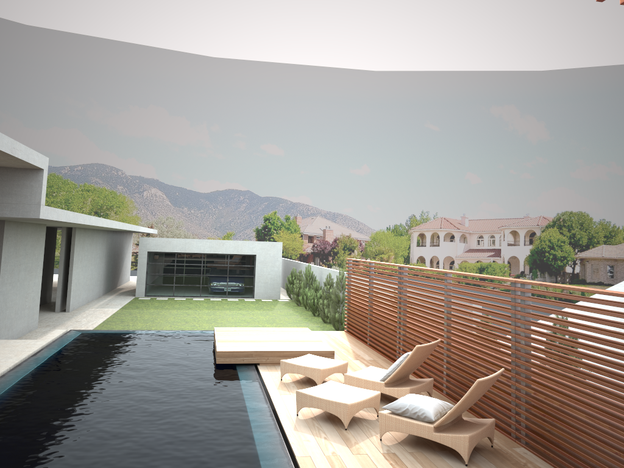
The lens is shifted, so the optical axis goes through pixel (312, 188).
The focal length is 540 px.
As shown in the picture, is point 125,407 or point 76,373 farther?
point 76,373

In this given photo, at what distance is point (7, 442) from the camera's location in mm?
5324

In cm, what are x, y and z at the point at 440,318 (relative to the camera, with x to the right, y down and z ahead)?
(186, 188, 780)

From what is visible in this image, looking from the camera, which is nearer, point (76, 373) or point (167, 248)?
point (76, 373)

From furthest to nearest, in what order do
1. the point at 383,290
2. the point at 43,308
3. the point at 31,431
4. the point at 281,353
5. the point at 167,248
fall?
the point at 167,248 → the point at 43,308 → the point at 383,290 → the point at 281,353 → the point at 31,431

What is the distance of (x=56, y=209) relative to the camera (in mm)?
11114

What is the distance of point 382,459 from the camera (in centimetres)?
522

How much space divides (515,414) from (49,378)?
630 centimetres

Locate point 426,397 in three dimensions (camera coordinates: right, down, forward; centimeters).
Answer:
(124, 226, 582)

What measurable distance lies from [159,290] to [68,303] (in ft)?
21.8

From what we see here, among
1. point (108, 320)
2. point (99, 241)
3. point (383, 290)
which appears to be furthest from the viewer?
point (99, 241)

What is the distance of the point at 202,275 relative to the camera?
25.9 metres

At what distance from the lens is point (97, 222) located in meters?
15.4

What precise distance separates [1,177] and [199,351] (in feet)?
16.0

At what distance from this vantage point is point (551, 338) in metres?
5.32

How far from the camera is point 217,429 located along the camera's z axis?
5920 mm

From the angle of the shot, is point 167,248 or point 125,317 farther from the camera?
point 167,248

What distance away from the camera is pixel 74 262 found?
756 inches

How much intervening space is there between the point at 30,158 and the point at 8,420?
4.77 m

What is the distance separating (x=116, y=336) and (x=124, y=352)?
168 centimetres

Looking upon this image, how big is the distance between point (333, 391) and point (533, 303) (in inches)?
1227

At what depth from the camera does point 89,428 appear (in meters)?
5.82

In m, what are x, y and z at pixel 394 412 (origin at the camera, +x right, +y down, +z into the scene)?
(0.87, 2.37, 5.70)
